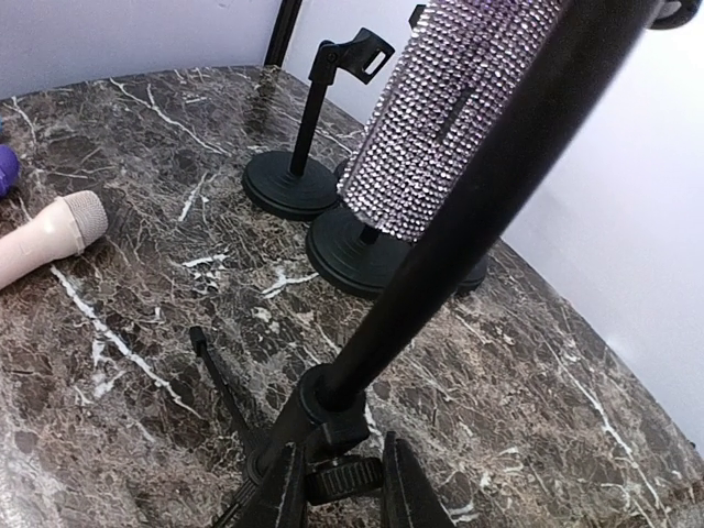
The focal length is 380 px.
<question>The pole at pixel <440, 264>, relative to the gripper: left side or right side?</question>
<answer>right</answer>
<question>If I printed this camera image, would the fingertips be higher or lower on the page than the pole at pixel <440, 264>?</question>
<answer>lower</answer>
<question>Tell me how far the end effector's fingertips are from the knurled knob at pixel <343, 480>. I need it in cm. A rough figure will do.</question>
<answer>2 centimetres</answer>
